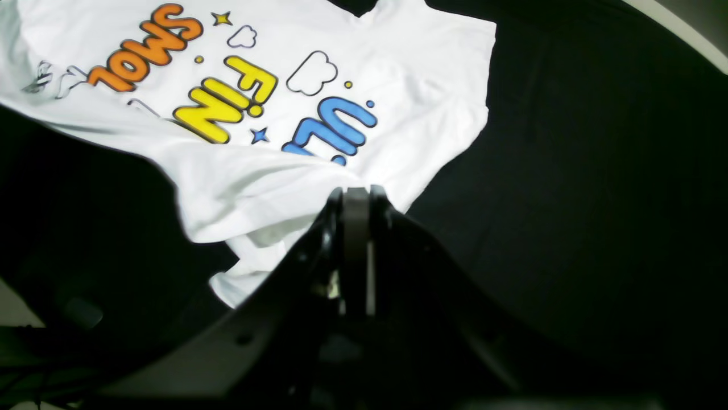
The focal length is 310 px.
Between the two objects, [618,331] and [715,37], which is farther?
[715,37]

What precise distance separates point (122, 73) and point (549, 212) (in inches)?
20.31

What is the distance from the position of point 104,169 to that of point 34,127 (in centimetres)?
8.7

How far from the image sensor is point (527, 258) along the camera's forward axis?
13.49 inches

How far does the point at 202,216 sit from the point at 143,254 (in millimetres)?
75

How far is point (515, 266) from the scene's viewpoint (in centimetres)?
33.9

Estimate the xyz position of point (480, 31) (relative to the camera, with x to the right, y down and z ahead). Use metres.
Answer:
(0.162, -0.243, 0.435)

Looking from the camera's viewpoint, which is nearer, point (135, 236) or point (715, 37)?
point (135, 236)

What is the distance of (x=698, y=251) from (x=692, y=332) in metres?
0.10

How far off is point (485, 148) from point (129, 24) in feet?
1.50

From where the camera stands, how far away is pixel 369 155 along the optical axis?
14.10 inches

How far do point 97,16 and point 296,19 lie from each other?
23.7 centimetres

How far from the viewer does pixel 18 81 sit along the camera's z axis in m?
0.33

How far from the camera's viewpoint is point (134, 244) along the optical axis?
30.8cm

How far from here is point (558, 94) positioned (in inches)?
16.24

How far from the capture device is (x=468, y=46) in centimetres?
42.4

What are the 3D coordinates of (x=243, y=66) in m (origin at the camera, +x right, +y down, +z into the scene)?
(-0.147, -0.169, 0.377)

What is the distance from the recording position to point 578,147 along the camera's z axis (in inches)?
15.38

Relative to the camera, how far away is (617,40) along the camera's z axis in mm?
459

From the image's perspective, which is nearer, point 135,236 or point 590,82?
point 135,236

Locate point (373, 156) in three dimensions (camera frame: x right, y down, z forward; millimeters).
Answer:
(10, -56, 358)
